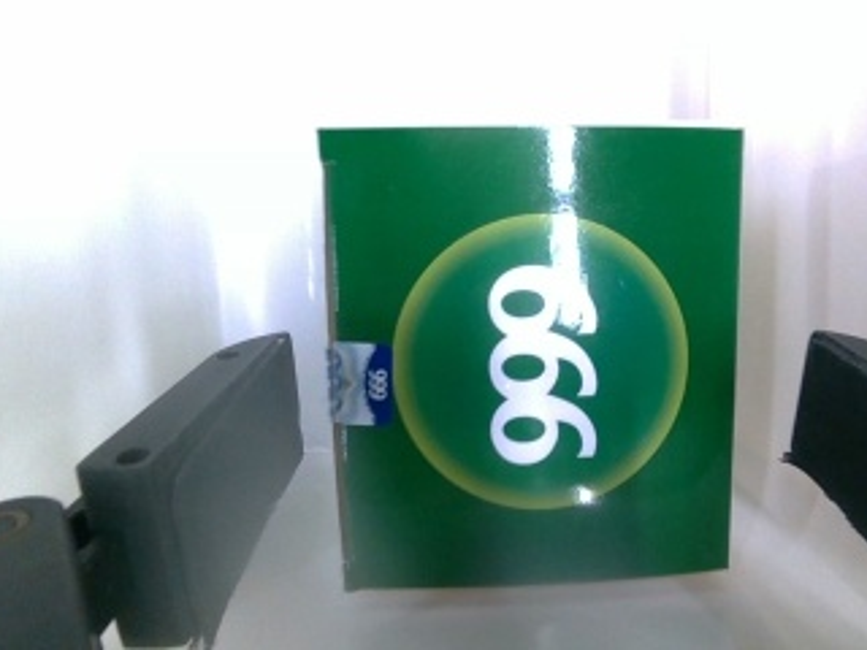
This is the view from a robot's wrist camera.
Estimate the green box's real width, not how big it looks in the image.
7.3 cm
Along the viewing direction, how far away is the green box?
10.2 cm
